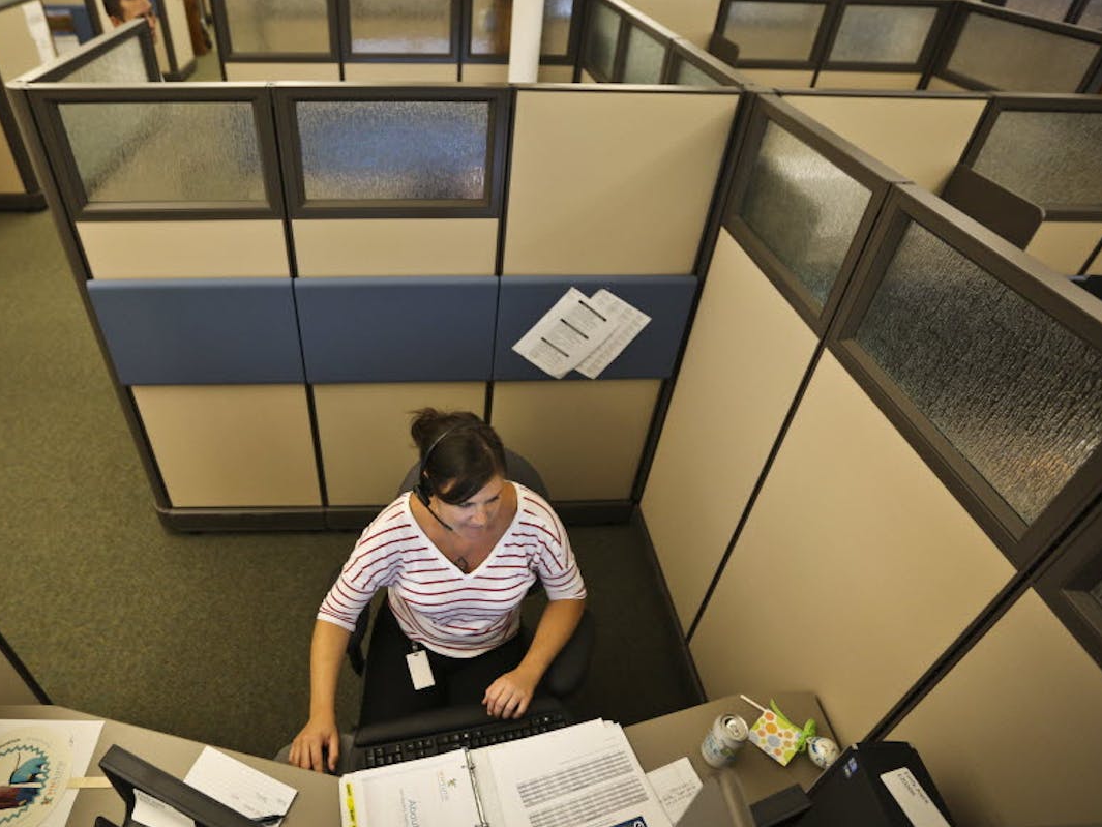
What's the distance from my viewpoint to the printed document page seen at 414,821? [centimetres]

It's about 119.8 centimetres away.

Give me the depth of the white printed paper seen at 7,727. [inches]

Somewhere near 51.6 inches.

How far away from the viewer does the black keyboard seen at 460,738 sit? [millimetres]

The black keyboard seen at 460,738 sits about 1365 millimetres away.

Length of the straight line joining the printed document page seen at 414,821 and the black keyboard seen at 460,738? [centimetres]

Best guess: 18.9 centimetres.

